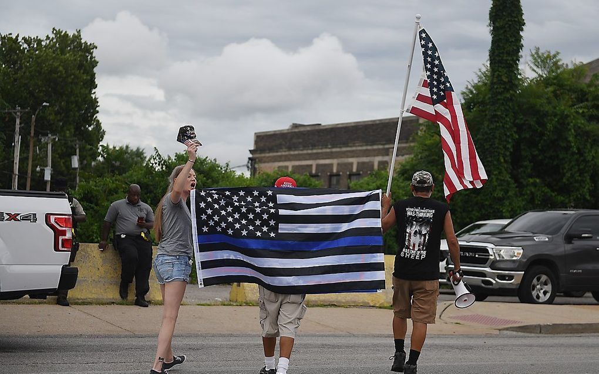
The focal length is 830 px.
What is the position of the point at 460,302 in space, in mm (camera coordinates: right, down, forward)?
(1581, 1138, 8109)

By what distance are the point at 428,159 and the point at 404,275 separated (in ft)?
76.4

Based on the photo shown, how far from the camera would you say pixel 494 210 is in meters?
29.7

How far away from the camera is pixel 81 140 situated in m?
74.0

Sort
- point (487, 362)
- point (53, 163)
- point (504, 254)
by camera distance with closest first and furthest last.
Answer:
point (487, 362) < point (504, 254) < point (53, 163)

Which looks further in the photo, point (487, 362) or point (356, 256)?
point (487, 362)

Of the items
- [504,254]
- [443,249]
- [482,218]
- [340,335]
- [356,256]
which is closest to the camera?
[356,256]

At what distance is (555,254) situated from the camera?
54.3 ft

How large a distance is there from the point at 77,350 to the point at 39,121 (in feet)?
215

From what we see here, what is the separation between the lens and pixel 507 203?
29109mm

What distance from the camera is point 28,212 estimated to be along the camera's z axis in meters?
8.43

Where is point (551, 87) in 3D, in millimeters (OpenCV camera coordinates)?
(9602, -3789, 31469)

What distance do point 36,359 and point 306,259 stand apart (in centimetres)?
289

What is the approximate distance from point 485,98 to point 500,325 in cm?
1868

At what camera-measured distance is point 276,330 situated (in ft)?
23.6

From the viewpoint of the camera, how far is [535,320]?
13617 millimetres

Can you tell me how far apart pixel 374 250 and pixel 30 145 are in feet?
206

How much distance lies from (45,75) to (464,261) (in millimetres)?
61126

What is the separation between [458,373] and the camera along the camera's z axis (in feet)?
27.6

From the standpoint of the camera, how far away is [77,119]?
72.8 metres

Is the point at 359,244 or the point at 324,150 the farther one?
the point at 324,150

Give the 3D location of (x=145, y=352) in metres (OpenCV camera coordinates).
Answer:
(-1.66, 1.78, 8.91)

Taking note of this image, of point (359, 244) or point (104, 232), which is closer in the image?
point (359, 244)
